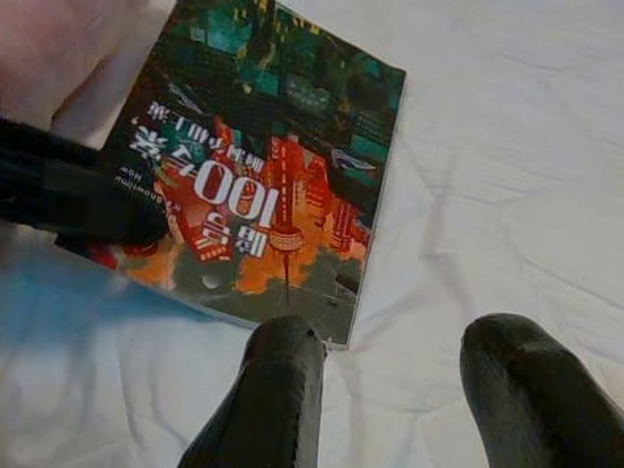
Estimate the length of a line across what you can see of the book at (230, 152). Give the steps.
Actual span ≈ 13.9 cm
Endpoints: (121, 112), (377, 207)
Span in the image = √((377 − 121)² + (207 − 112)²) = 273 px
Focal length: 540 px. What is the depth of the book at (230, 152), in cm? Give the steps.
Depth = focal length × actual span / span in the image = 540 × 13.9 / 273 = 27.5 cm
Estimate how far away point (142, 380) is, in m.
0.259
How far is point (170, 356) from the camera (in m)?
0.261
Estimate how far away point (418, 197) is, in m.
0.304
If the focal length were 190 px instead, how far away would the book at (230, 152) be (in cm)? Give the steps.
Depth = focal length × actual span / span in the image = 190 × 13.9 / 273 = 9.7 cm
